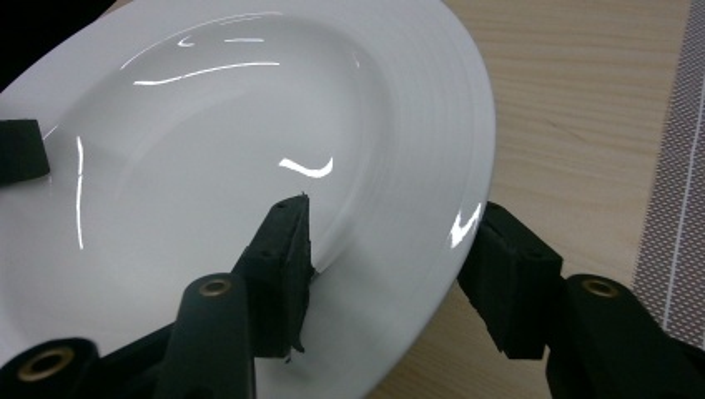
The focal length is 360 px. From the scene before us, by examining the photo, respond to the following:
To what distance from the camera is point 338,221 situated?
10.9 cm

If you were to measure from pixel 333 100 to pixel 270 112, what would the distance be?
0.111 feet

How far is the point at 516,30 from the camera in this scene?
240mm

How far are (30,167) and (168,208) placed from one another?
5.0cm

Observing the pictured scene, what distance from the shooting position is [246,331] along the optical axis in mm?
56

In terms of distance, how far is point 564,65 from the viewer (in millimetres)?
217

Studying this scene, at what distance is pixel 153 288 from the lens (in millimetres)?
129

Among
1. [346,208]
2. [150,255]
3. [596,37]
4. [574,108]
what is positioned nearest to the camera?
[346,208]

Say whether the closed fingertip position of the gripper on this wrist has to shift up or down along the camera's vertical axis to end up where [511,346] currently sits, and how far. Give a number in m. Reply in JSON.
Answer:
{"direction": "down", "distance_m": 0.023}

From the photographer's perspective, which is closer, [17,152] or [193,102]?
[17,152]

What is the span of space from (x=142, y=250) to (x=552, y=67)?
0.789ft

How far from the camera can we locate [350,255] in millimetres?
89

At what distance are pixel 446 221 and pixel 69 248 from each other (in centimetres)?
14.3

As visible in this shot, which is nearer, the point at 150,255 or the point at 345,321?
the point at 345,321

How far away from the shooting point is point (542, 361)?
14.6 cm

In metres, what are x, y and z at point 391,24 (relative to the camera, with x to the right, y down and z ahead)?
(0.014, -0.060, 0.124)

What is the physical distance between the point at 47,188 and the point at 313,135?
11.5 cm

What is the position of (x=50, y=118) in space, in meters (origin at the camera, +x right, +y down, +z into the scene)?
(-0.137, -0.037, 0.163)

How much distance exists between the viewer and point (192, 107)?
0.569 ft

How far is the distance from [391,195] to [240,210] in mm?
72

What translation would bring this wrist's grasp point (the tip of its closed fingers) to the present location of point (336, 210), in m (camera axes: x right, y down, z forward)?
(-0.014, -0.003, 0.003)

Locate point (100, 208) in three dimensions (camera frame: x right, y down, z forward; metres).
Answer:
(-0.108, 0.004, 0.155)

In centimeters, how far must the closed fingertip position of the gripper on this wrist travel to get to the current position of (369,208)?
1.9

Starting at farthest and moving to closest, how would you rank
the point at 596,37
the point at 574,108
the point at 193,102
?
the point at 596,37
the point at 574,108
the point at 193,102

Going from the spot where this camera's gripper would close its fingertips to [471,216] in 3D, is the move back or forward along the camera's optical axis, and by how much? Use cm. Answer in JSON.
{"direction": "back", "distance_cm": 3.1}

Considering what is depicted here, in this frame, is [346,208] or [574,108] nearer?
[346,208]

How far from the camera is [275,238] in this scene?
2.98 inches
